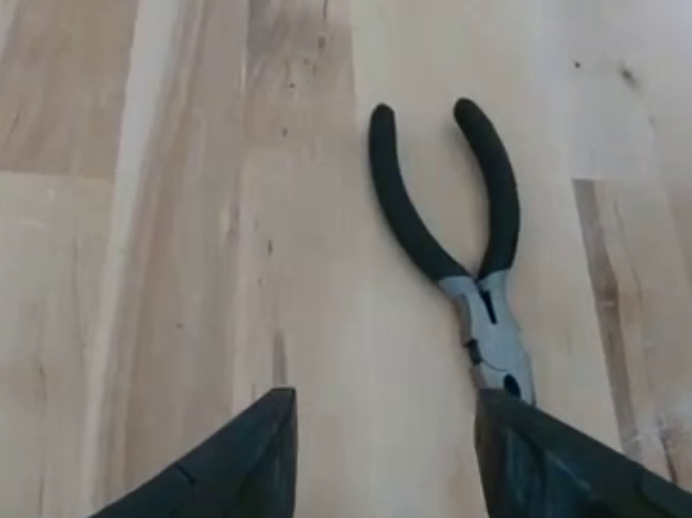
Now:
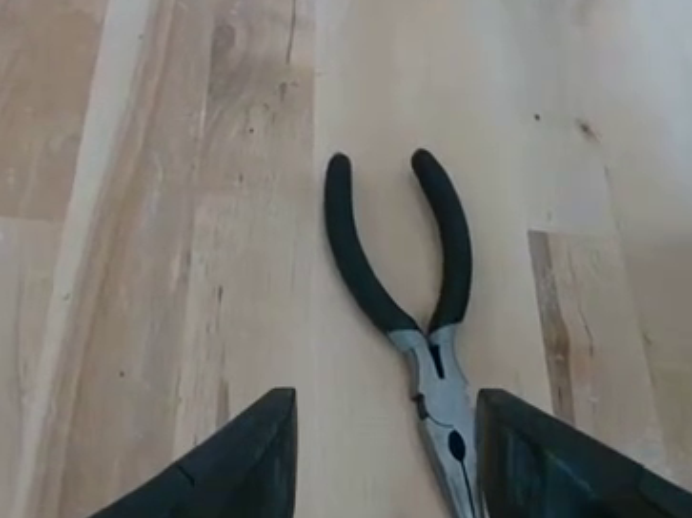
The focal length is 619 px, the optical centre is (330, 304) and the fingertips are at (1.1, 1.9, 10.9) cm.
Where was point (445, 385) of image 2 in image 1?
[497, 330]
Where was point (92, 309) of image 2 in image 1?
[146, 263]
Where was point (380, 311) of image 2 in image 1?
[429, 259]
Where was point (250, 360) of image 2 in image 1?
[303, 312]
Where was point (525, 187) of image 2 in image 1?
[568, 134]
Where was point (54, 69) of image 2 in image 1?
[95, 28]
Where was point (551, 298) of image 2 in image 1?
[599, 244]
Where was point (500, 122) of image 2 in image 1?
[540, 71]
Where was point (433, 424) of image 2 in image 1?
[487, 368]
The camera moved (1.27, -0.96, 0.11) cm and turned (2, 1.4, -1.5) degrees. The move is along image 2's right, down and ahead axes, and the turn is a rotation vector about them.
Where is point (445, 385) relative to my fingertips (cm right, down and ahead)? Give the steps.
Match in image 1: (497, 330)
Lens distortion: small
With the camera's turn undone = (497, 330) rotated by (-2, -1.4, 1.5) degrees = (480, 356)
Parallax in x = 480 - 445 = 35 px
Pixels from centre = 480 - 330 = 150 px
Depth = (focal length · move right - pixels from centre · move ahead) / parallax = (619 · 1.27 - 150 · 0.11) / 35 = (786.13 - 16.5) / 35 = 769.63 / 35 = 22.0 cm
Right of the camera = (x - centre x) · depth / focal length = (445 - 330) · 22.0 / 619 = 4.1 cm
Down from the camera = (y - centre y) · depth / focal length = (385 - 304) · 22.0 / 619 = 2.9 cm
Offset = (right, down, depth) - fingertips = (4.1, 2.9, 22.0) - (1.1, 1.9, 10.9) = (3.0, 1.0, 11.1) cm
Between the fingers? no
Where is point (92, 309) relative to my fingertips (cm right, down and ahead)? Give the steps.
Match in image 1: (146, 263)
Lens distortion: small
With the camera's turn undone = (146, 263) rotated by (-2, -1.4, 1.5) degrees = (131, 279)
Parallax in x = 131 - 92 = 39 px
Pixels from centre = 131 - 330 = -199 px
Depth = (focal length · move right - pixels from centre · move ahead) / parallax = (619 · 1.27 - (-199) · 0.11) / 39 = (786.13 - (-21.89)) / 39 = 808.02 / 39 = 20.7 cm
Right of the camera = (x - centre x) · depth / focal length = (92 - 330) · 20.7 / 619 = -8.0 cm
Down from the camera = (y - centre y) · depth / focal length = (309 - 304) · 20.7 / 619 = 0.2 cm
Offset = (right, down, depth) - fingertips = (-8.0, 0.2, 20.7) - (1.1, 1.9, 10.9) = (-9.1, -1.7, 9.8) cm
Between the fingers? no
